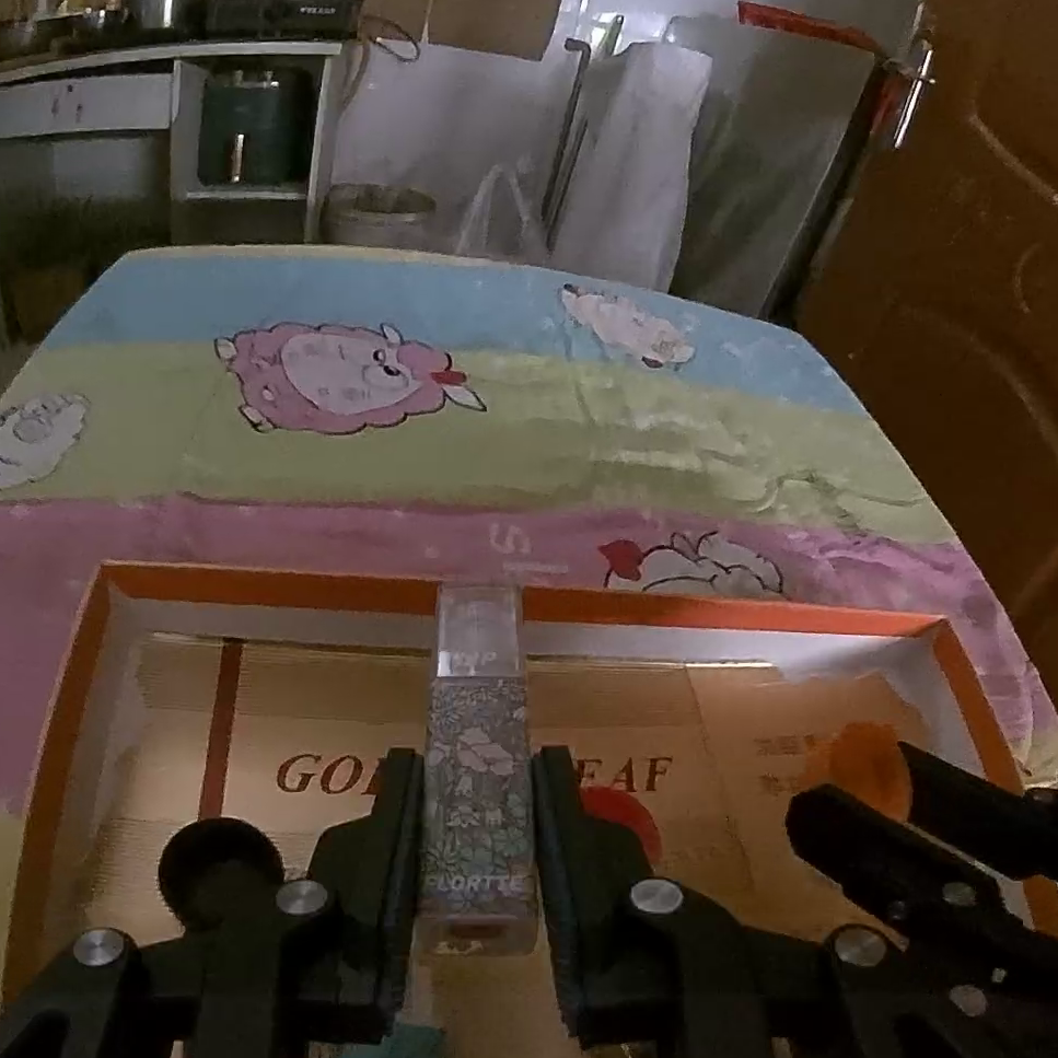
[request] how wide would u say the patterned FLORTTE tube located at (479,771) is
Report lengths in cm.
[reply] About 1.8 cm.
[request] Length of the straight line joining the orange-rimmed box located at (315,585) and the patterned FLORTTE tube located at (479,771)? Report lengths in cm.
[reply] About 8.6 cm.
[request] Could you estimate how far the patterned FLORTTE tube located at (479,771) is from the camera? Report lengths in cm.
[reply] About 11.4 cm.
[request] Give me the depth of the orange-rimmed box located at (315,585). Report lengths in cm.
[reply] About 17.9 cm.
